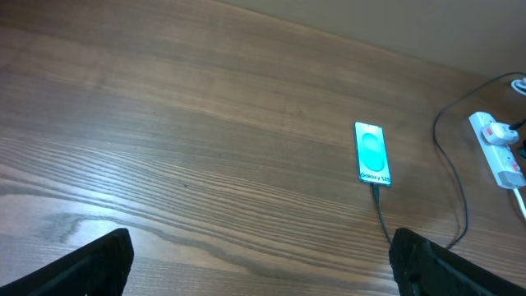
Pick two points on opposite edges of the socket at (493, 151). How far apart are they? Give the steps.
Real size ≈ 5.8 cm
Opposite edges: (485, 156), (507, 145)
Size in the image = √((507 − 485)² + (156 − 145)²) = 25 px
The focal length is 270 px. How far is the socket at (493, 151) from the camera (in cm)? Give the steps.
Depth = focal length × real size ÷ size in the image = 270 × 5.8 ÷ 25 = 62.6 cm
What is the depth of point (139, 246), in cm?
38.6
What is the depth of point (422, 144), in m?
0.615
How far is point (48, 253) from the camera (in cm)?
35.8
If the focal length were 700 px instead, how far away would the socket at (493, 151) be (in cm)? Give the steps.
Depth = focal length × real size ÷ size in the image = 700 × 5.8 ÷ 25 = 162.4 cm
